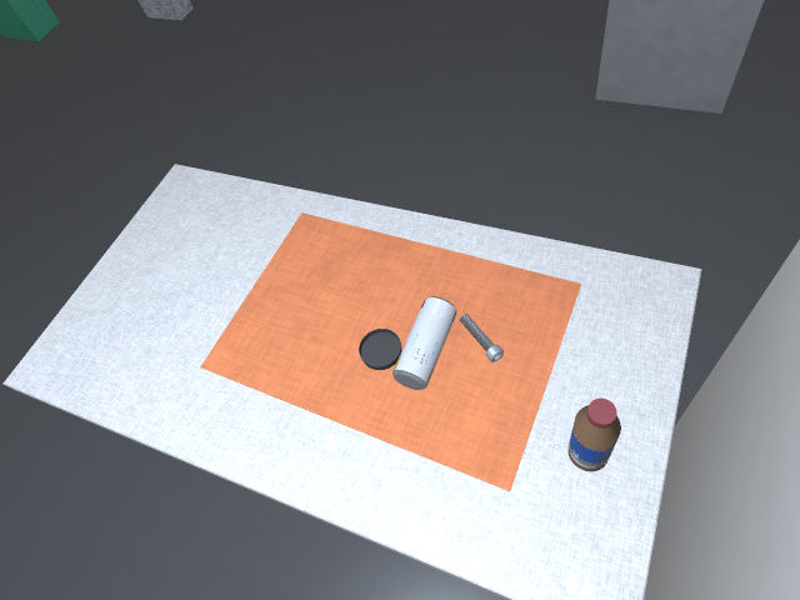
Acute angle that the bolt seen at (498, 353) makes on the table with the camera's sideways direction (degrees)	58 degrees
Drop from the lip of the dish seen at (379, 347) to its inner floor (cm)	1.0 centimeters
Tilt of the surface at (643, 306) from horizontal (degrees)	0 degrees
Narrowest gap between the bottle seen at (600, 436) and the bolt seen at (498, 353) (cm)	14.8 centimeters
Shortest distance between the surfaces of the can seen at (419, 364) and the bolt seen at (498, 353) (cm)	0.7 centimeters
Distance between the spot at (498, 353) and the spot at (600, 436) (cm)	20.9 centimeters
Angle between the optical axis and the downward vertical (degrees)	34 degrees
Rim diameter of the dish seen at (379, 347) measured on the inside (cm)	6.3 centimeters
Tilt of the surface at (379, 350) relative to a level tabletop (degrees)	0 degrees
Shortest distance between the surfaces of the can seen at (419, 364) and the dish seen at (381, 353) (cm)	1.1 centimeters
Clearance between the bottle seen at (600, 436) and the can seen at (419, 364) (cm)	20.2 centimeters
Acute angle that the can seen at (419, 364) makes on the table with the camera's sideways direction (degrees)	67 degrees
